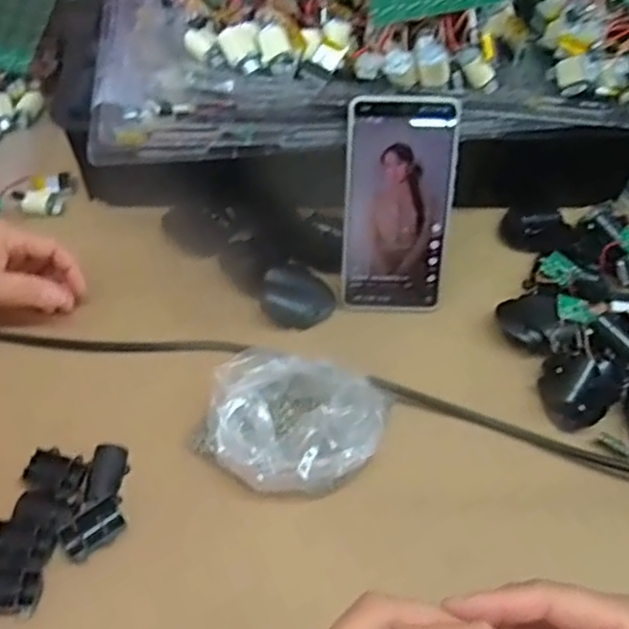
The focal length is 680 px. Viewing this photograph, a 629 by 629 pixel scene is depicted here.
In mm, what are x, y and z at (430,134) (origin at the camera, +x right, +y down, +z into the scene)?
(83, -128, 480)

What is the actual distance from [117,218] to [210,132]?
15.1cm

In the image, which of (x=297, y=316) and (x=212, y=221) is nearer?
(x=297, y=316)

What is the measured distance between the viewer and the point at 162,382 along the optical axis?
50.7cm

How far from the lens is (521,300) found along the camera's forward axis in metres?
0.531

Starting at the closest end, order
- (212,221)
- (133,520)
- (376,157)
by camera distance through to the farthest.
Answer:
(133,520) < (376,157) < (212,221)

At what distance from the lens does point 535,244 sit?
22.97 inches

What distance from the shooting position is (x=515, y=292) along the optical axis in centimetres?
55.2

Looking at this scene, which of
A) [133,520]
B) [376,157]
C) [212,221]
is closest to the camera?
[133,520]

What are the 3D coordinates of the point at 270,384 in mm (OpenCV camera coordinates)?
(-31, 48, 480)

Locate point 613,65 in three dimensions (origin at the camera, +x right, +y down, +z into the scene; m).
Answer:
(0.212, -0.177, 0.476)

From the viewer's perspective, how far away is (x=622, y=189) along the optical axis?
0.601 m

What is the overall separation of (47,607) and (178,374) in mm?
170

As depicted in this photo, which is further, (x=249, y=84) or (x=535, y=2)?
(x=535, y=2)

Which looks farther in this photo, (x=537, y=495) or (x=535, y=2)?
(x=535, y=2)

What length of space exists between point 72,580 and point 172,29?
39.9 centimetres

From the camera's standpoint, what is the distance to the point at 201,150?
492 mm

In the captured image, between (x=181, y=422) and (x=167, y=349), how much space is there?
7.0 cm

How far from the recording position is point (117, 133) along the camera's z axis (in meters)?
0.484

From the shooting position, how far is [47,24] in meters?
0.671

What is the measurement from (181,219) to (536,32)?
1.078 feet

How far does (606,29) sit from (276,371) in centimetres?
34.2

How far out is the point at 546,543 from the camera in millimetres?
429
